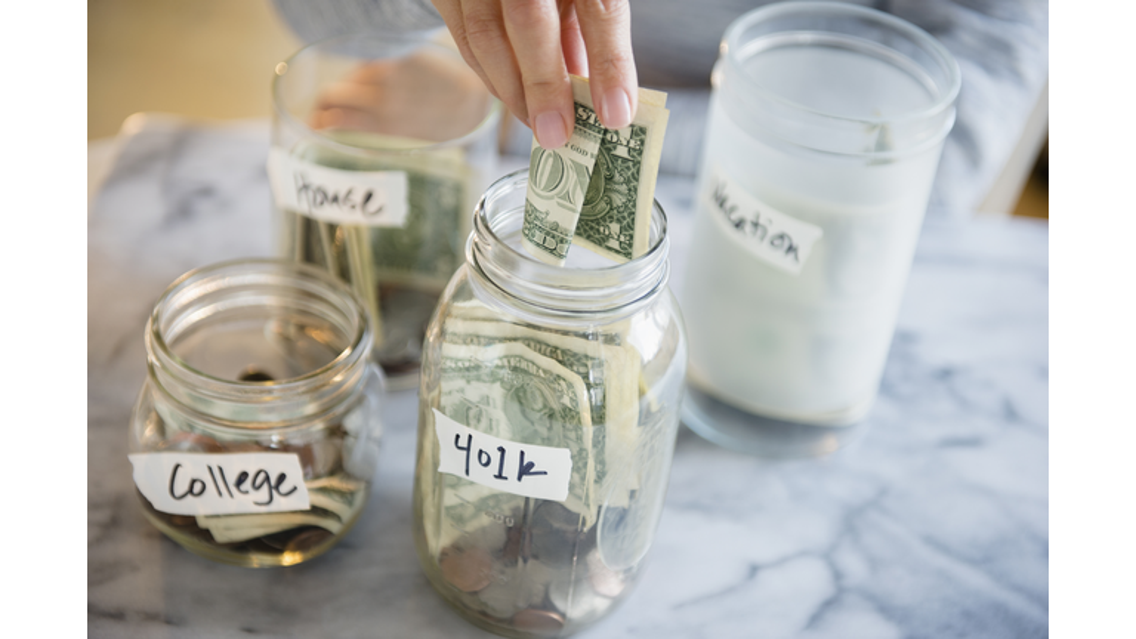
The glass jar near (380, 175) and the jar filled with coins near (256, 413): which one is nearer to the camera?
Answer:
The jar filled with coins, I think.
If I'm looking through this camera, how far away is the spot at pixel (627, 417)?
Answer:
Somewhere near 437 mm.
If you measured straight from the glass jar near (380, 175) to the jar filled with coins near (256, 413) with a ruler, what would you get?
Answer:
Straight line: 124 mm.
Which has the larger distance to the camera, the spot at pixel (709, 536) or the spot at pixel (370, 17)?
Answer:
The spot at pixel (370, 17) is deeper.
